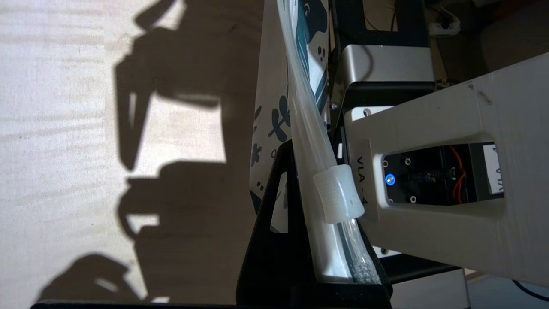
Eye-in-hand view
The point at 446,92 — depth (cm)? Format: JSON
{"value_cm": 22.4}
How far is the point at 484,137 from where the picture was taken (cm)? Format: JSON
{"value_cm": 20.0}
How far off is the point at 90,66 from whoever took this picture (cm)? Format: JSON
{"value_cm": 18.7}
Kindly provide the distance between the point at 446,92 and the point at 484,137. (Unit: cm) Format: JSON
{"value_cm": 4.7}
